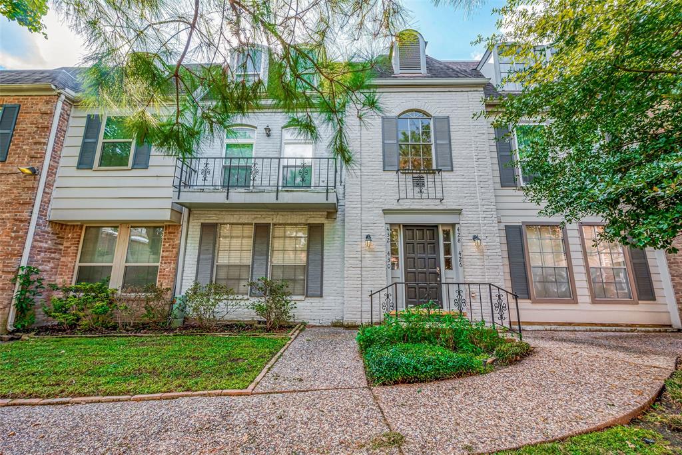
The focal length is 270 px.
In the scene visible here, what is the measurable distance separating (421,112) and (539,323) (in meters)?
5.64

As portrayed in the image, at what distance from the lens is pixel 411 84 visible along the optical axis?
6.77m

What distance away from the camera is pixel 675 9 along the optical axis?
11.0 feet

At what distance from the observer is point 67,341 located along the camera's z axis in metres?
4.74

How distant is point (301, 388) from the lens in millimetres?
2846

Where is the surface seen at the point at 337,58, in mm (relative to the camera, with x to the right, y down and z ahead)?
(-37, -1688, 2680)

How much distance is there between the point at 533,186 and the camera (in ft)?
18.7

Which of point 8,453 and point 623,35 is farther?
point 623,35

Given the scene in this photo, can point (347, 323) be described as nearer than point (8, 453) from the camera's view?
No

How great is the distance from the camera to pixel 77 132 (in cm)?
652

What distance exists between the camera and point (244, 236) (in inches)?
262

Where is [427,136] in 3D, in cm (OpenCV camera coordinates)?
(218, -229, 675)

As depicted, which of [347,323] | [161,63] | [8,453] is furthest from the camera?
[347,323]

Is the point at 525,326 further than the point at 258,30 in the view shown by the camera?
Yes

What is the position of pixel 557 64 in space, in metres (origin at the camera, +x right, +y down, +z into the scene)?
(3.79, -2.86, 4.71)

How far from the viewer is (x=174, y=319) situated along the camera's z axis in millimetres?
5848

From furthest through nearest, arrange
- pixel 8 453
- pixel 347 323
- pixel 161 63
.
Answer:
pixel 347 323, pixel 161 63, pixel 8 453

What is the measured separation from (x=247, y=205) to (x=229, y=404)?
4413 mm

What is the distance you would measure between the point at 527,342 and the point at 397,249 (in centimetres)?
285

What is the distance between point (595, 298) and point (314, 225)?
6571 mm

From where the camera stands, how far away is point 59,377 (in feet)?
10.2

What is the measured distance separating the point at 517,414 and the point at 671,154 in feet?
11.7

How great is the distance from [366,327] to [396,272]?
1745 millimetres
